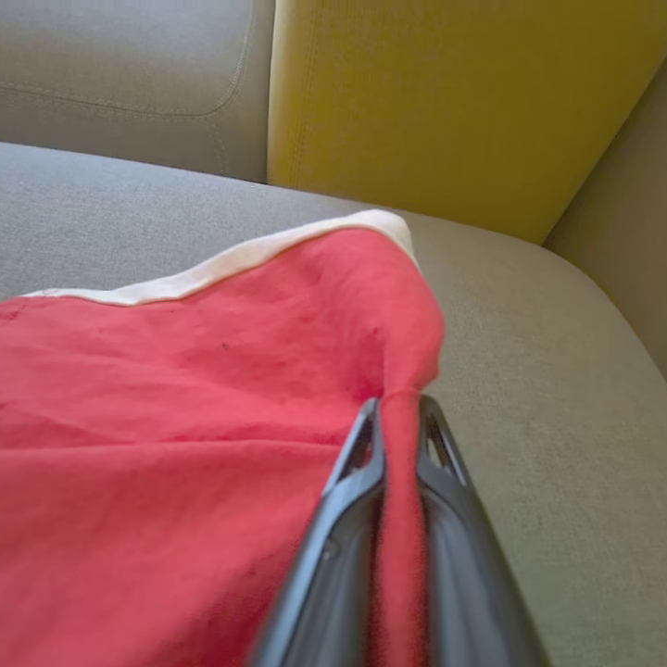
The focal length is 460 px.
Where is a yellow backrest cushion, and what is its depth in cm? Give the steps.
Pixel: (451, 103)
Edge pixels: (270, 121), (622, 121)
Span in the image = 622 − 270 = 352 px
True span ≈ 31.2 cm
Distance = focal length × true span / span in the image = 460 × 31.2 / 352 = 40.8 cm
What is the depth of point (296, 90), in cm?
39.2
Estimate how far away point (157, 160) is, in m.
0.45
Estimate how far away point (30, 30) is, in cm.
45.5
